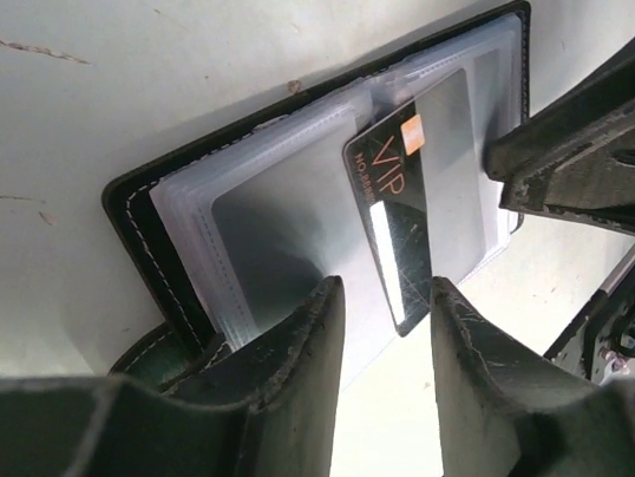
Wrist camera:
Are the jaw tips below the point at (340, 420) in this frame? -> no
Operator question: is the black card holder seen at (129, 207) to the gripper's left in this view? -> yes
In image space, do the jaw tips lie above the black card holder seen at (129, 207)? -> no
